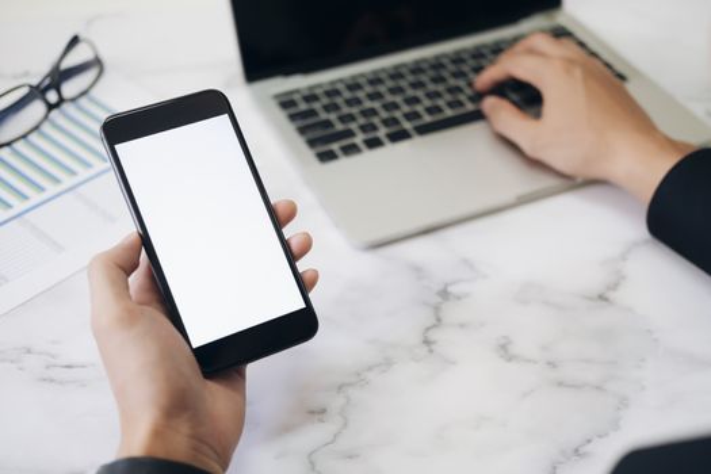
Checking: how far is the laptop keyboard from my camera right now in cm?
96.7 cm

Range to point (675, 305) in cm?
82.5 cm

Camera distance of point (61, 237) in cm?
87.6 cm

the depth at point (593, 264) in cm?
85.5 cm

